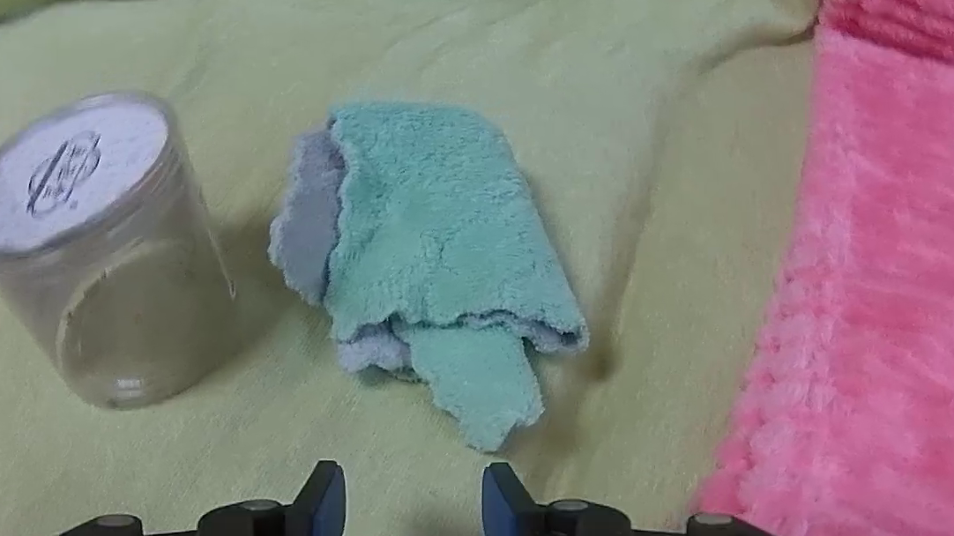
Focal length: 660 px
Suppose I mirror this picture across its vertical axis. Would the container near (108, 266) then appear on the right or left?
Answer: right
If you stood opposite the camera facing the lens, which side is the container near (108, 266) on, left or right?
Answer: right
